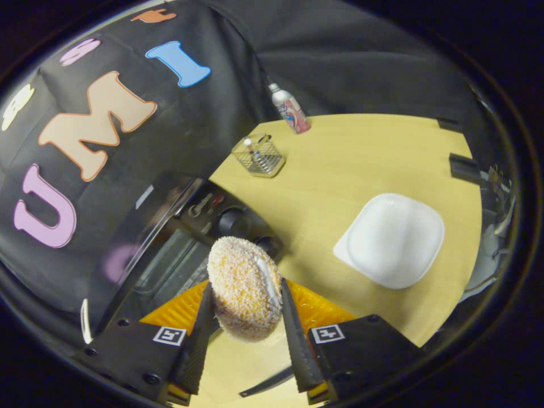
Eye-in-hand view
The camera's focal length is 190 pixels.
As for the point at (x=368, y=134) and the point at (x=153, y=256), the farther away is the point at (x=368, y=134).
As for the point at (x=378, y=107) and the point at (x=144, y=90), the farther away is the point at (x=378, y=107).
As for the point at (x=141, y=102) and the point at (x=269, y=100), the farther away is the point at (x=269, y=100).
